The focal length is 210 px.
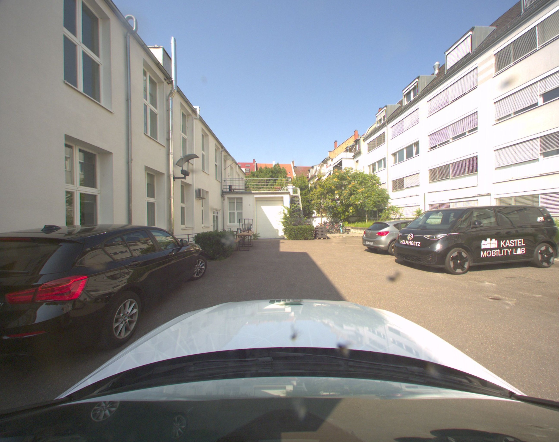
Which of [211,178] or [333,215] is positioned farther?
[333,215]

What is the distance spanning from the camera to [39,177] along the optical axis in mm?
4334

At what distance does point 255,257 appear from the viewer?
823cm

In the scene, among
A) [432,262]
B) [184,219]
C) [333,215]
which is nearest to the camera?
[432,262]

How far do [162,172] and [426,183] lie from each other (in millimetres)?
20872

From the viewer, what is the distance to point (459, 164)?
1908 cm

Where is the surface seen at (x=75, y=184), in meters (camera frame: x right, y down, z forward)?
(-5.50, -0.91, 5.52)

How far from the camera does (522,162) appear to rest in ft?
40.2

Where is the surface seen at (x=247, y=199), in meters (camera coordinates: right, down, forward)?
(-3.03, -1.70, 17.89)

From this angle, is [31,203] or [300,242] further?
[300,242]

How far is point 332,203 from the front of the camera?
23.9 meters

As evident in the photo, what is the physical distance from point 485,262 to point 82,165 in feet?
38.4

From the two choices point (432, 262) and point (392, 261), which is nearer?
point (432, 262)

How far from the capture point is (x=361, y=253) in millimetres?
9465

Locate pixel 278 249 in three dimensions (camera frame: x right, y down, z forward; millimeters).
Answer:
(-246, 1493, 10527)

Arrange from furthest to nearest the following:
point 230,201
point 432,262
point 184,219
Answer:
1. point 230,201
2. point 184,219
3. point 432,262

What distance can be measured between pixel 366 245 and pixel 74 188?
33.8 ft

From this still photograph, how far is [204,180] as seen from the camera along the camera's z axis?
1384 centimetres

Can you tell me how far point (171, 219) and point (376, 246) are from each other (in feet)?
29.1

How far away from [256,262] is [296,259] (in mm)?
1580

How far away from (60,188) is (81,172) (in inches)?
49.4

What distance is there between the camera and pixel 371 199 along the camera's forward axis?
2171 centimetres

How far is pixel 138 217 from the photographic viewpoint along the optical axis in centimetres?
733
